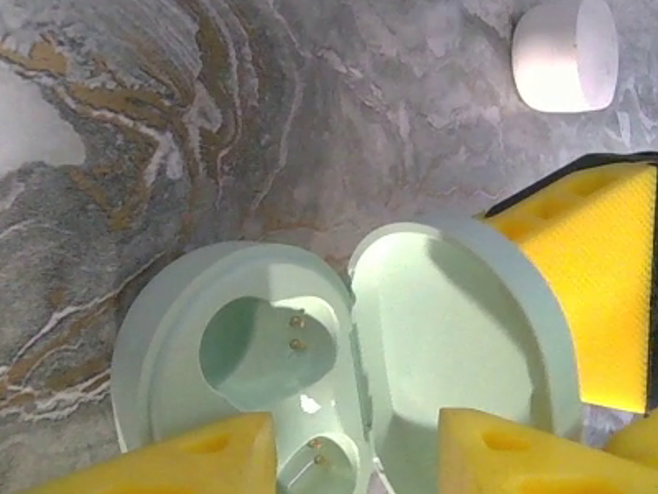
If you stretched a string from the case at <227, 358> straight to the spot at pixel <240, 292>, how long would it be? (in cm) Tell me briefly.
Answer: The distance separating the case at <227, 358> and the spot at pixel <240, 292> is roughly 1.4 centimetres.
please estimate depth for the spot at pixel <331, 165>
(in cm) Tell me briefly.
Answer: The distance from the camera to the spot at pixel <331, 165> is 14.2 centimetres.
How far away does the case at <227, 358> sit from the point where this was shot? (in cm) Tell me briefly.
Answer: From the lens, the case at <227, 358> is about 10.3 centimetres away.
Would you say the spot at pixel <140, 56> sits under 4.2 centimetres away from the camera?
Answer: no
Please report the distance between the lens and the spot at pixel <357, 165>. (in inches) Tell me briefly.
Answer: From the viewpoint of this photo, the spot at pixel <357, 165> is 5.9 inches away.
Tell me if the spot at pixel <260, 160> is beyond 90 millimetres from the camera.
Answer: yes
